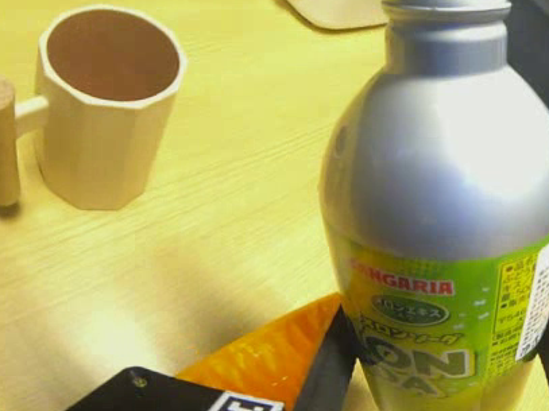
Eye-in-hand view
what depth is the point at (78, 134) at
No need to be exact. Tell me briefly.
In camera coordinates, the point at (78, 134) has a depth of 9 in.
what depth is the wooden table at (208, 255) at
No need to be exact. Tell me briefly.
In camera coordinates, the wooden table at (208, 255) has a depth of 12 in.
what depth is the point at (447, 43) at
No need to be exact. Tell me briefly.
In camera coordinates, the point at (447, 43) has a depth of 3 in.
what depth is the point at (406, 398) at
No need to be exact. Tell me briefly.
In camera coordinates, the point at (406, 398) has a depth of 5 in.
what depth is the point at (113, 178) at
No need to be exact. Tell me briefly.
In camera coordinates, the point at (113, 178) has a depth of 11 in.
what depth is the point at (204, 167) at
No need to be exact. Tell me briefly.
In camera coordinates, the point at (204, 167) has a depth of 14 in.
